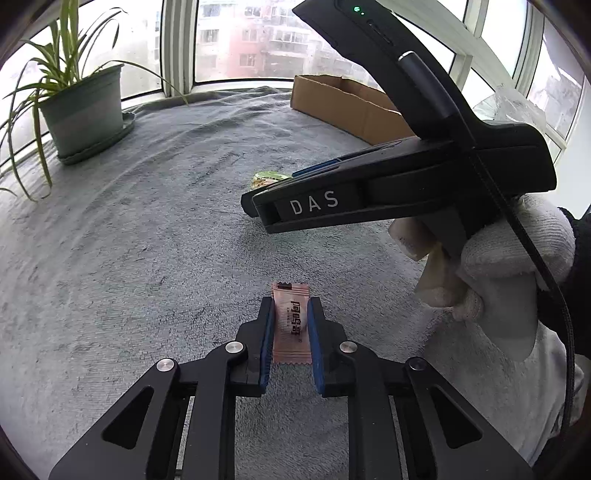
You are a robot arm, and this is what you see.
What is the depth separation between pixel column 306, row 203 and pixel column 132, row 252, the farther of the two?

2.0 inches

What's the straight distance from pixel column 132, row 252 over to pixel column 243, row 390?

5.1 inches

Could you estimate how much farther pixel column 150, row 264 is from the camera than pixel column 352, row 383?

2.7 inches

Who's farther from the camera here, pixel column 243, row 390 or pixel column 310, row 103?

pixel column 310, row 103

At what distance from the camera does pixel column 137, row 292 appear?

4.6 inches

